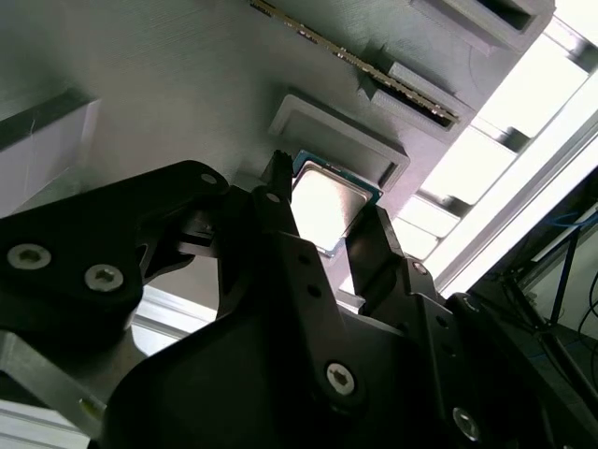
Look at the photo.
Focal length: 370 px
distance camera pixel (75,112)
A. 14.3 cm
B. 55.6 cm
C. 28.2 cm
A.
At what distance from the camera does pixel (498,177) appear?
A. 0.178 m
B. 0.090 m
A.
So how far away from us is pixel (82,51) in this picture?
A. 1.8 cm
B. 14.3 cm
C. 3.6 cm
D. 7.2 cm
B.
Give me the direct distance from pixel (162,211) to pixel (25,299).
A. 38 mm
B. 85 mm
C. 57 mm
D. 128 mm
A.
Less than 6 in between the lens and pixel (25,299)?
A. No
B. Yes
B.
